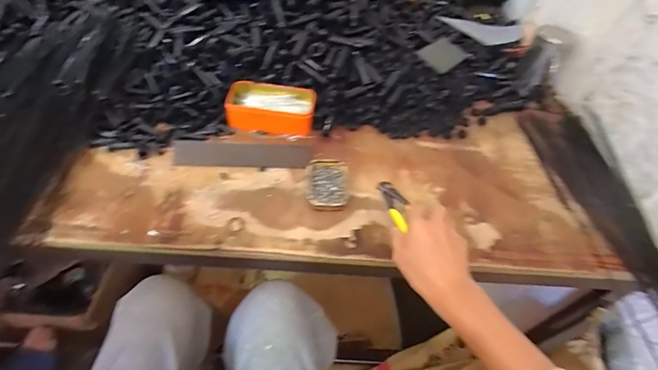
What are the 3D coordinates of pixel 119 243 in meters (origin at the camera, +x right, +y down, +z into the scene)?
(-0.281, 0.078, 0.480)

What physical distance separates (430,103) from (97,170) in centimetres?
57.8

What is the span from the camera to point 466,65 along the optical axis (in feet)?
2.515

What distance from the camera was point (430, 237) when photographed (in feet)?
1.369

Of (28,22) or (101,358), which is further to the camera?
(28,22)

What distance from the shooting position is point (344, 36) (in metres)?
0.707

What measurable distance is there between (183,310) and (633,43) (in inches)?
32.86

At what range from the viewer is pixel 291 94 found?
0.649m

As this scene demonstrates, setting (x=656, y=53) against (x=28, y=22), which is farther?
(x=28, y=22)

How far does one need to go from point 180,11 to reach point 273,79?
23.9 centimetres

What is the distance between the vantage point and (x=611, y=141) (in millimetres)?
623

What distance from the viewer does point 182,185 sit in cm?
54.7

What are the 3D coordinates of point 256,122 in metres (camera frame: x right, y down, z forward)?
(-0.126, -0.110, 0.626)

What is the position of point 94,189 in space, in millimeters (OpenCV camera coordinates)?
(-336, 6, 511)

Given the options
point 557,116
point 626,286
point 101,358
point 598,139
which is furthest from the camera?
point 557,116

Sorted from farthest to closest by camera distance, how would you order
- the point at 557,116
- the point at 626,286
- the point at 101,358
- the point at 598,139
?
the point at 557,116 → the point at 598,139 → the point at 626,286 → the point at 101,358

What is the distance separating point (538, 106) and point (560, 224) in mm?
300

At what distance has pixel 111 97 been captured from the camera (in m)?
0.586

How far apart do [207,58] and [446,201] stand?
1.599ft

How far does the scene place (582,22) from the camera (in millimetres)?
718

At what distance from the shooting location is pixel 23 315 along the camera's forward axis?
88.4cm

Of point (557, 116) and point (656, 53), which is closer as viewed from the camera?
point (656, 53)

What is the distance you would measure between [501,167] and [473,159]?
49 millimetres
